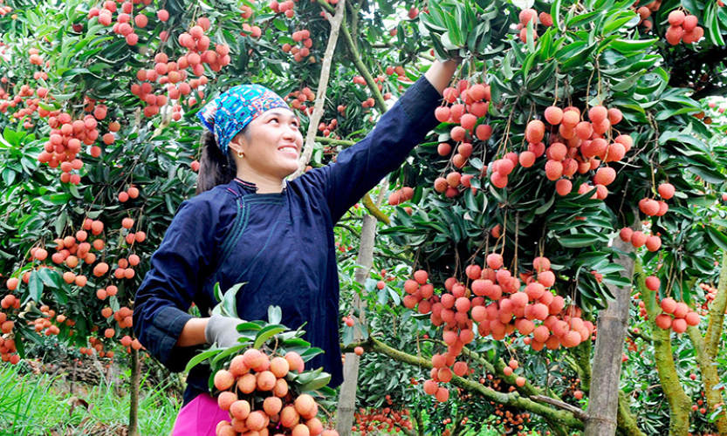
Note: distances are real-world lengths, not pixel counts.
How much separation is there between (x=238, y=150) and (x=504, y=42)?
2.50 ft

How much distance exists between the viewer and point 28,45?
3.29 metres

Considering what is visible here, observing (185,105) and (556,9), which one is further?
(185,105)

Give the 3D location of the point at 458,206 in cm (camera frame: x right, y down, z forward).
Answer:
(23, -3, 152)

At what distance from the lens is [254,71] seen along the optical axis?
3.02 metres

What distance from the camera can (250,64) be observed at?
3.04 meters

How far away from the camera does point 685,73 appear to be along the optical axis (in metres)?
1.76

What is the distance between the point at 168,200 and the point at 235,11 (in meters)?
0.83

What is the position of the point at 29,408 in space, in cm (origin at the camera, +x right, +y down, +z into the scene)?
(-206, 118, 380)

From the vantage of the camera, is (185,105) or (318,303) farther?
(185,105)

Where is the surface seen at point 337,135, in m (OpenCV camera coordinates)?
(-0.15, -0.48, 3.58)

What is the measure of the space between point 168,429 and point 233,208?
3.42 meters

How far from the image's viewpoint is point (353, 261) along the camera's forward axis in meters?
3.81

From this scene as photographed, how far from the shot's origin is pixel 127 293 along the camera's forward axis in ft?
8.88

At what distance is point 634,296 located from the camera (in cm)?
401

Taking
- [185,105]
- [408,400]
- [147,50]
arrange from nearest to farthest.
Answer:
1. [147,50]
2. [185,105]
3. [408,400]

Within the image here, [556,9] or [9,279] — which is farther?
[9,279]

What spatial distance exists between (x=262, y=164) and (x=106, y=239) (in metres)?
1.34

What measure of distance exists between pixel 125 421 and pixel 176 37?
3.37m

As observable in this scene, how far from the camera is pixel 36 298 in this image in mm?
2301

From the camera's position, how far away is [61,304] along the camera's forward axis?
2.72 m

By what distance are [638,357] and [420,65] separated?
2681 mm

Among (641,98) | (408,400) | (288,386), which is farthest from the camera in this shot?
(408,400)
